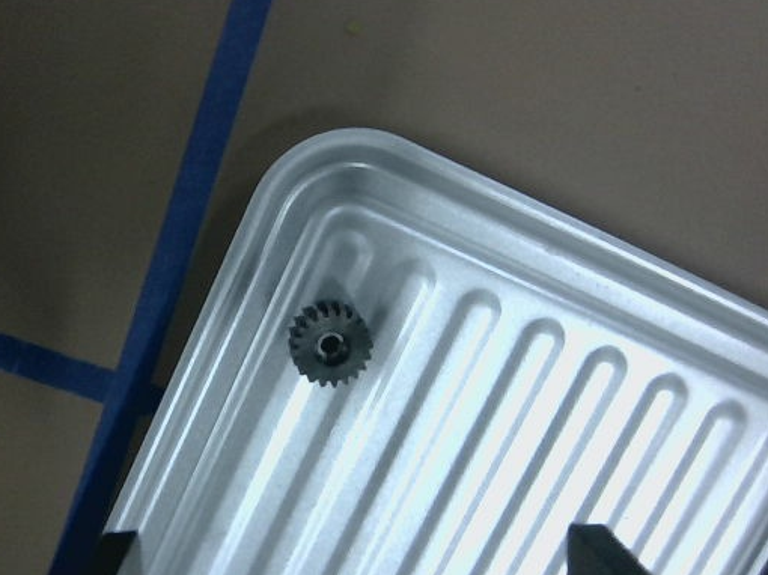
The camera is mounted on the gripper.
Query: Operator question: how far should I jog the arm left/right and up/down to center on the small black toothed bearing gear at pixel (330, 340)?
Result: Needs 0.3cm to the left and 4.1cm up to point at the small black toothed bearing gear at pixel (330, 340).
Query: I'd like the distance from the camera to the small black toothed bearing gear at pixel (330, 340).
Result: Depth: 18.9cm.
